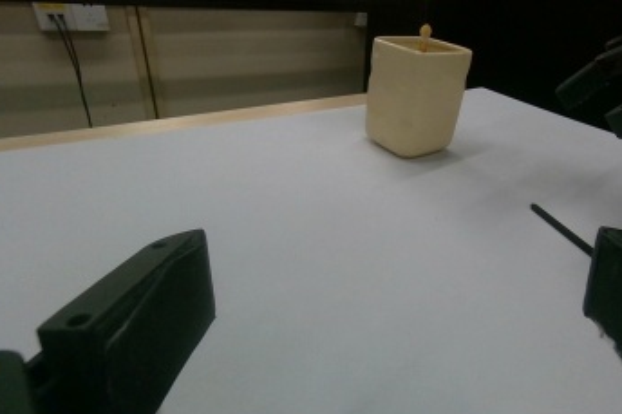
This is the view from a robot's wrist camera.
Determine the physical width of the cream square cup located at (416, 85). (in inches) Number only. 3.8
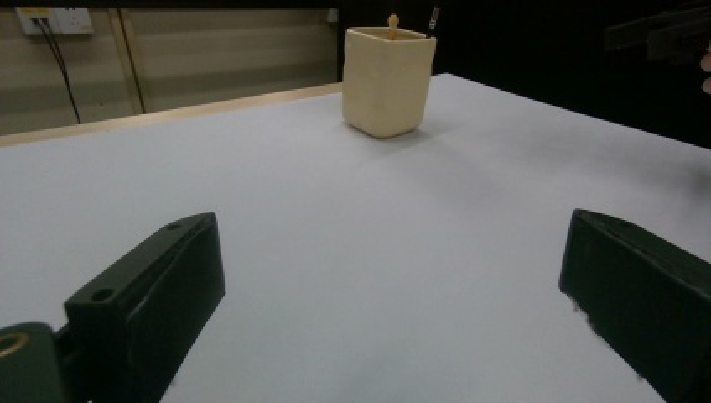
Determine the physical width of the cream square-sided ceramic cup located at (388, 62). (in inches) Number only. 3.9
